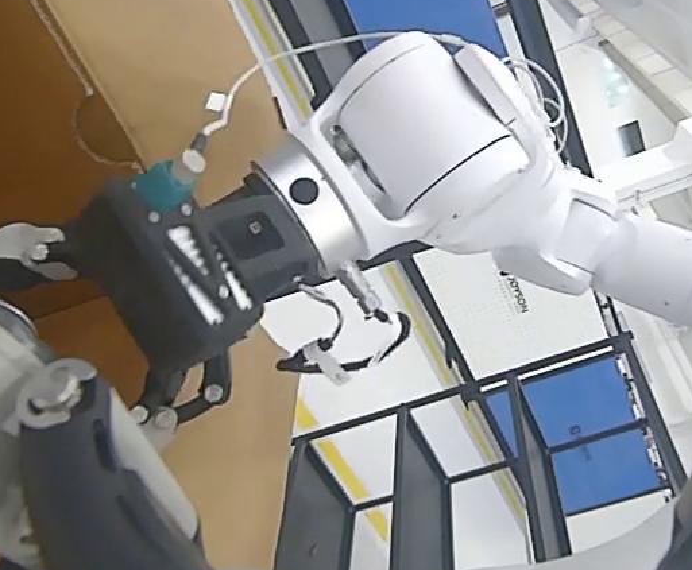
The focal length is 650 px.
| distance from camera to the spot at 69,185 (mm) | 453 |
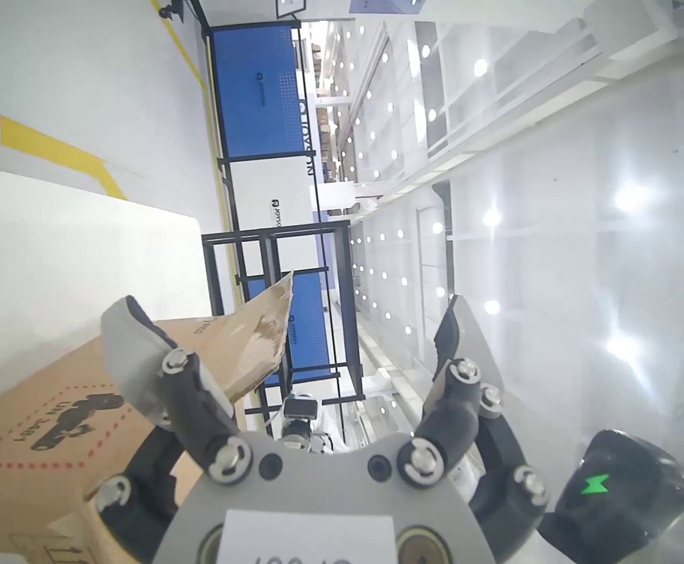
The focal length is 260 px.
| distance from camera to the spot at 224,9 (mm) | 2480 |
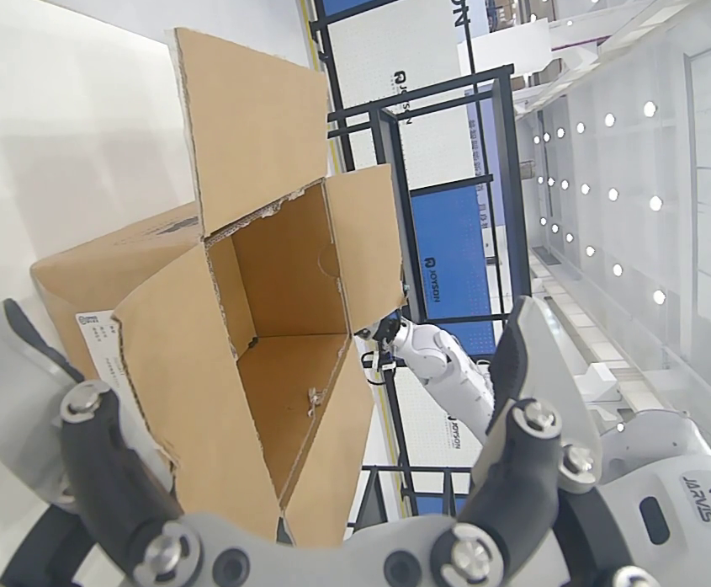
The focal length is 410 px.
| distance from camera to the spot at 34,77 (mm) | 299 |
